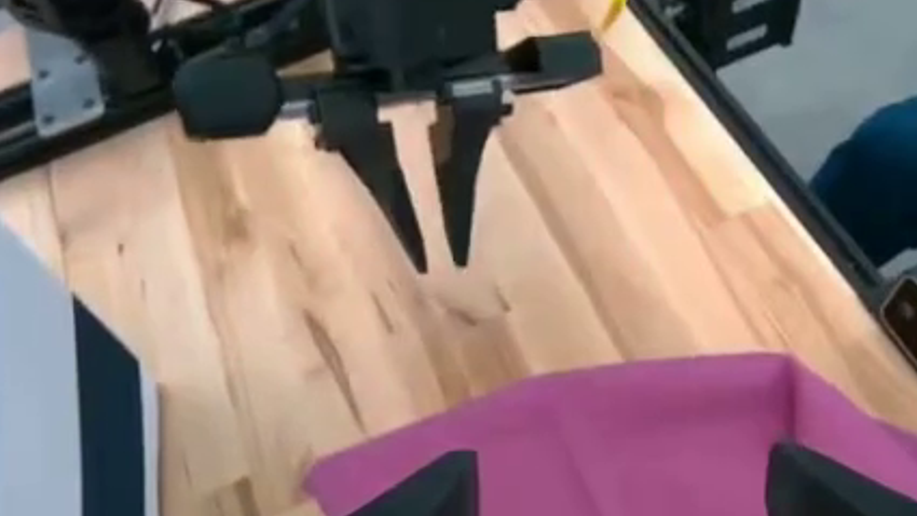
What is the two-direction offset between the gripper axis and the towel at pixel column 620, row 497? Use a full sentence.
The sideways and vertical offset from the gripper's axis to the towel at pixel column 620, row 497 is 1.9 centimeters right and 13.5 centimeters down.

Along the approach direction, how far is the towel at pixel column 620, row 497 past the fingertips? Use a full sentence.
Along where the gripper points, the separation between its tips and the towel at pixel column 620, row 497 is 22.4 centimeters.

